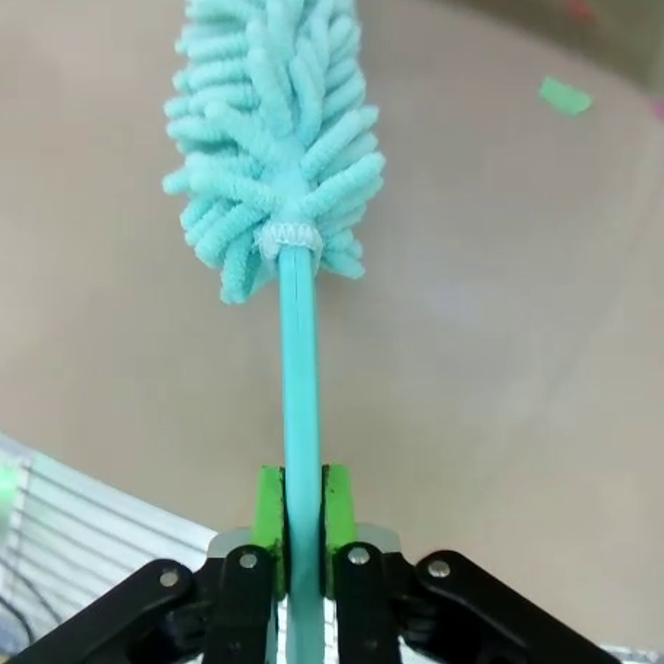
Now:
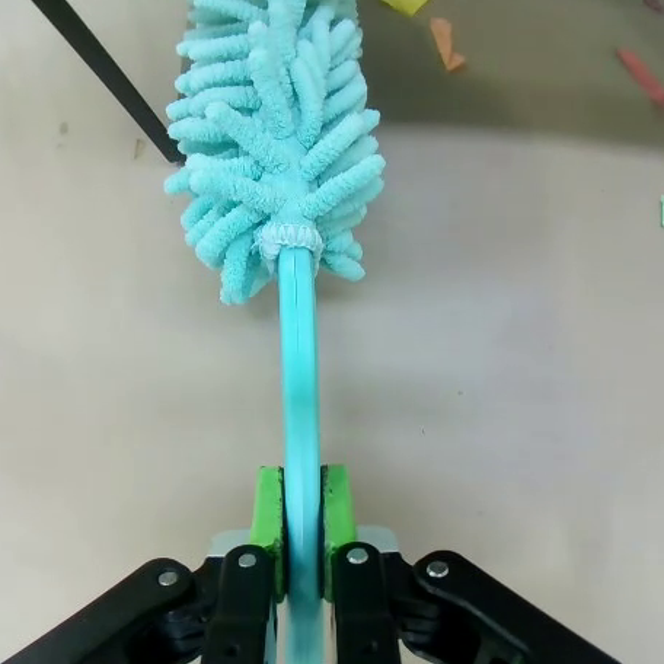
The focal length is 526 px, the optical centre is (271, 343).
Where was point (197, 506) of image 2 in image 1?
[121, 185]
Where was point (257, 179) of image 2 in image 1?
moved
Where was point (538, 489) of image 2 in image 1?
[366, 241]
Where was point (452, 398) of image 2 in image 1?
hidden
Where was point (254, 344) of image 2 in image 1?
hidden
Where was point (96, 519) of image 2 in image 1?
[49, 185]
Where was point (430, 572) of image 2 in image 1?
on the gripper
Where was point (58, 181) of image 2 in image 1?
out of view
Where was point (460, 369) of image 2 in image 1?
hidden
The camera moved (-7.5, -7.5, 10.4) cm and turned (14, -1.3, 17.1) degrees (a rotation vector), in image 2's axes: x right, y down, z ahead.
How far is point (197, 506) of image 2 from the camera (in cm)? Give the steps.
In image 1: (121, 185)
Lens distortion: too large to triangulate
Depth by eye: about 26.4 cm
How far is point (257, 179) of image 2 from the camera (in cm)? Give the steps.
In image 1: it moved, so can't triangulate
Depth by eye: about 13.7 cm
